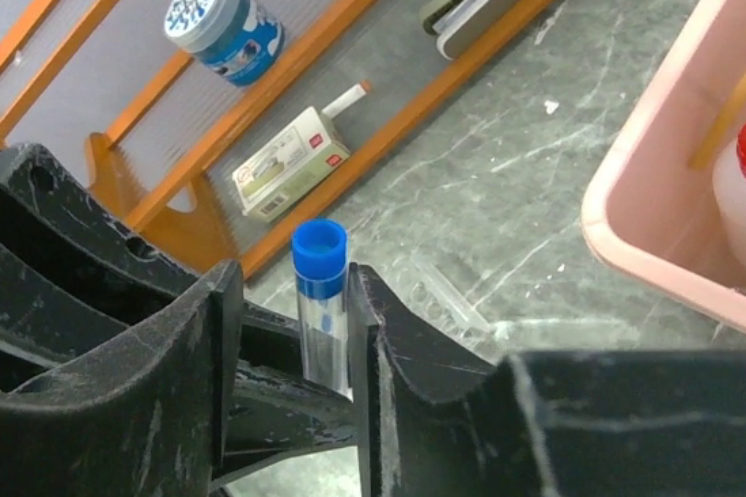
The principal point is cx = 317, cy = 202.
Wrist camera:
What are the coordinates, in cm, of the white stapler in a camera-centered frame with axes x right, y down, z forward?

(13.2, -17.0, 51.3)

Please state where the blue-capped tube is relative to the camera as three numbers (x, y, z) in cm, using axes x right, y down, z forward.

(0.1, 0.8, 13.8)

